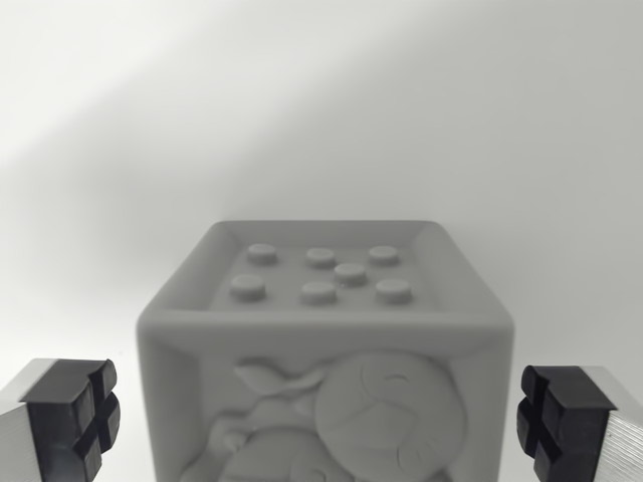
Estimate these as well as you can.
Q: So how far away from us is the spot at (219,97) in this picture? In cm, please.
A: The spot at (219,97) sits about 10.8 cm away.
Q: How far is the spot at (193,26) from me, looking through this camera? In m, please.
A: Depth: 0.104 m.
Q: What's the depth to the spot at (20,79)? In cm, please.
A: Around 10.7 cm.
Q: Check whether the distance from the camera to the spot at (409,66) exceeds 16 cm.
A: Nope.
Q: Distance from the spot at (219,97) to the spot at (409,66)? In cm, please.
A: Roughly 4.0 cm.
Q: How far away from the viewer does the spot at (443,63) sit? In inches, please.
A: Around 4.2 in.
